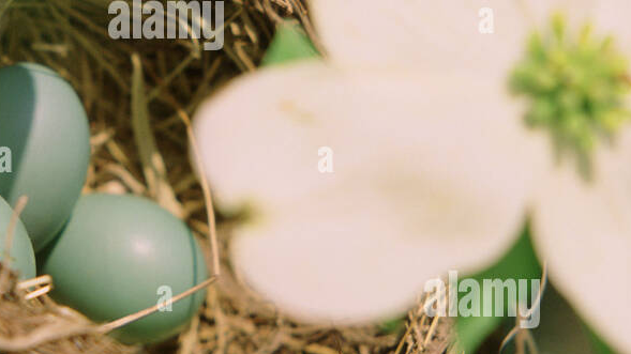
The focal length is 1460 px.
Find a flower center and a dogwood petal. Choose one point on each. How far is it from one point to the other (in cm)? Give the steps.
Flower center: at (572, 86), depth ≈ 19.2 cm
Dogwood petal: at (363, 182), depth ≈ 18.6 cm
Gap across the image ≈ 3.1 cm
Depth gap = 19.2 - 18.6 = 0.6 cm
Distance = √(gap across the image² + depth gap²) = √(3.1² + 0.6²) = 3.2 cm
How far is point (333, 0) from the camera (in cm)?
18.9
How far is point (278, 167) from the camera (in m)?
0.19
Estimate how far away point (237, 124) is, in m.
0.19
